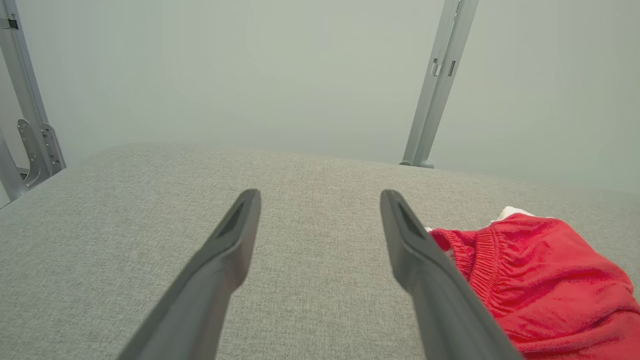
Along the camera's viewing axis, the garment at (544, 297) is 0.21 metres out.
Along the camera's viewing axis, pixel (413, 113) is 0.72 metres out.
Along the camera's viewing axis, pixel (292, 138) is 0.74 metres out.
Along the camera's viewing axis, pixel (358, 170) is 0.41 metres out.
